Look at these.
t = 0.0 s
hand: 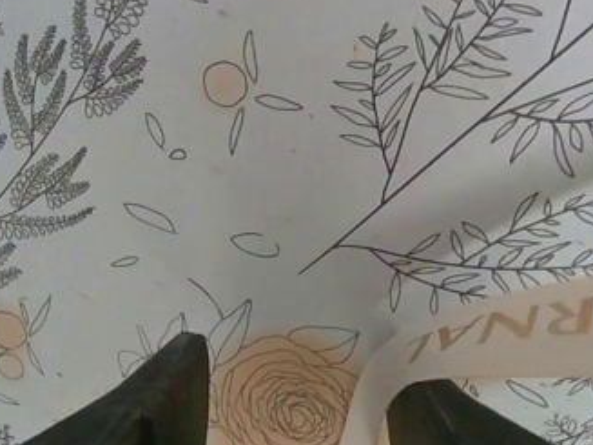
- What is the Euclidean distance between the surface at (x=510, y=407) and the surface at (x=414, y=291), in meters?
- The surface at (x=510, y=407) and the surface at (x=414, y=291) are 0.033m apart.
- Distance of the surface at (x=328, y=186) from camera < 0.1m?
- no
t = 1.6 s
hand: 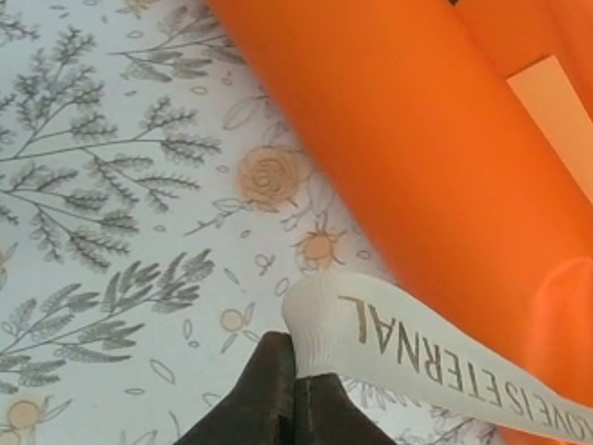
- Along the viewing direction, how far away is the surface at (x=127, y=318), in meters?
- From the lens, the surface at (x=127, y=318) is about 0.287m away.
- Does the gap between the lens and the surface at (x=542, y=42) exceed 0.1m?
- yes
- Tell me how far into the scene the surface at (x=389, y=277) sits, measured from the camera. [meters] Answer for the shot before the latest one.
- The depth at the surface at (x=389, y=277) is 0.146m.
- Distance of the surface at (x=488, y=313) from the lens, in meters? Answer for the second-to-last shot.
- Measured from the camera, the surface at (x=488, y=313) is 0.140m away.
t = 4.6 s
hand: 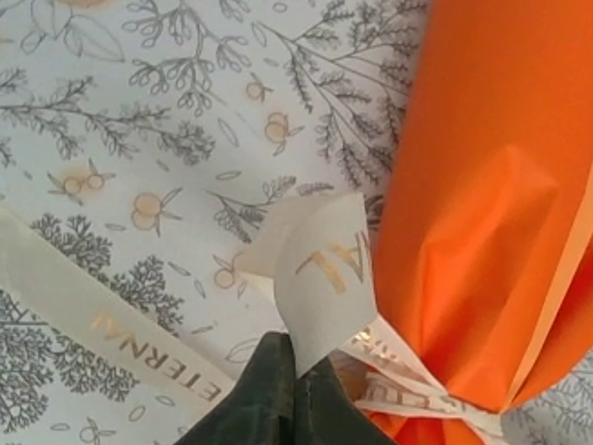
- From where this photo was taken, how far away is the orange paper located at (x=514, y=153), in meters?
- In camera coordinates, the orange paper located at (x=514, y=153) has a depth of 0.284m.
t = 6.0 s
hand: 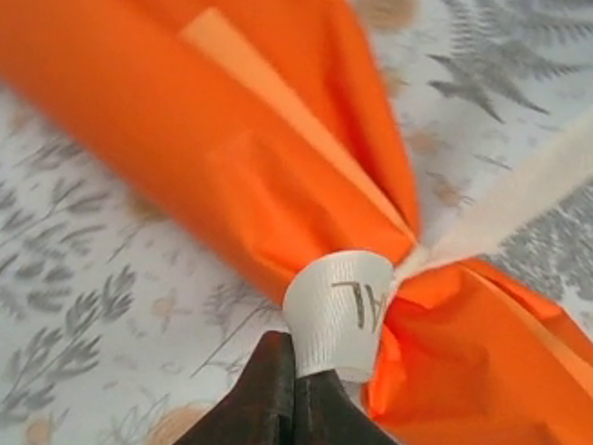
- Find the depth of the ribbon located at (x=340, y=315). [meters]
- Seen from the camera, the ribbon located at (x=340, y=315) lies at a depth of 0.150m.
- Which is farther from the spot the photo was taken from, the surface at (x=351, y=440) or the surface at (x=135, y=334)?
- Between the surface at (x=351, y=440) and the surface at (x=135, y=334), the one lying at greater depth is the surface at (x=135, y=334).
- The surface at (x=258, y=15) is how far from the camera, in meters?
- The camera is separated from the surface at (x=258, y=15) by 0.382m.
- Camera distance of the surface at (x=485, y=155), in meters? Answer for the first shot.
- The camera is separated from the surface at (x=485, y=155) by 0.133m.
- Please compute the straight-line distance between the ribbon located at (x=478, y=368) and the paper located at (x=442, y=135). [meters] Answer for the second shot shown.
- distance from the ribbon located at (x=478, y=368) to the paper located at (x=442, y=135) is roughly 0.111m
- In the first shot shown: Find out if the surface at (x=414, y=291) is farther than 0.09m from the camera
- yes
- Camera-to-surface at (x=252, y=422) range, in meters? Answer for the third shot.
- The depth at the surface at (x=252, y=422) is 0.094m.
